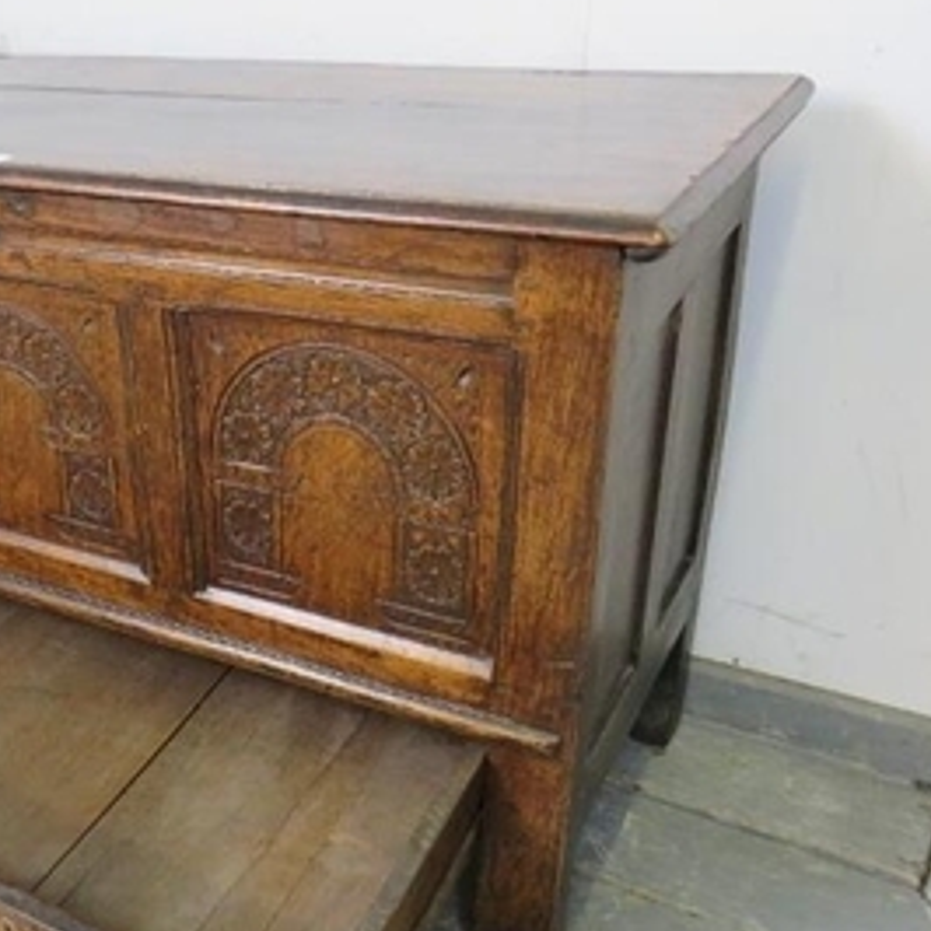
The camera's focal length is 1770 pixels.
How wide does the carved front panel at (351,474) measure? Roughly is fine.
About 0.3 m
